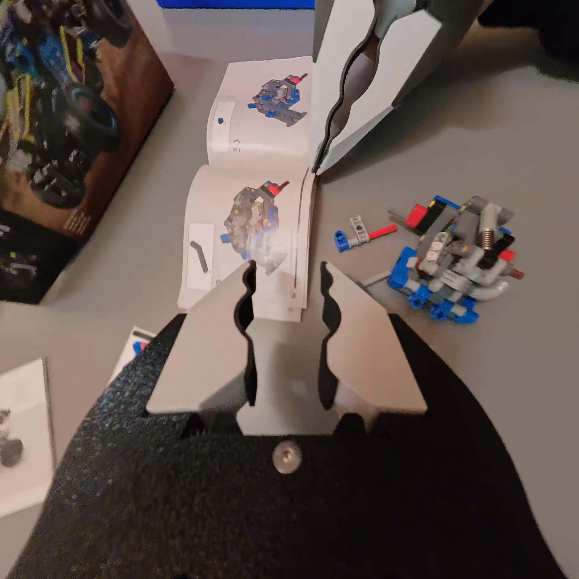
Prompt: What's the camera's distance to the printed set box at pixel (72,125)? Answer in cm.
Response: about 18.9 cm

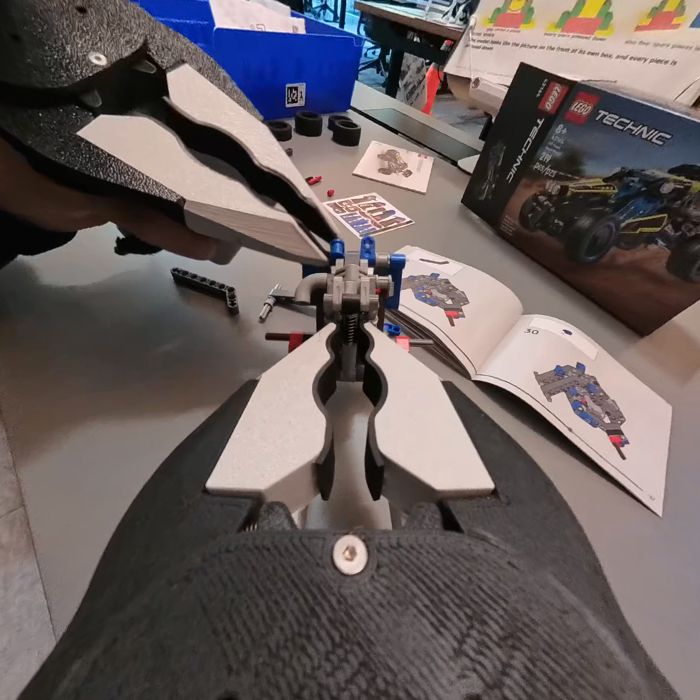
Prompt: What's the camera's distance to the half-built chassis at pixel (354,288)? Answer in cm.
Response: about 13.4 cm

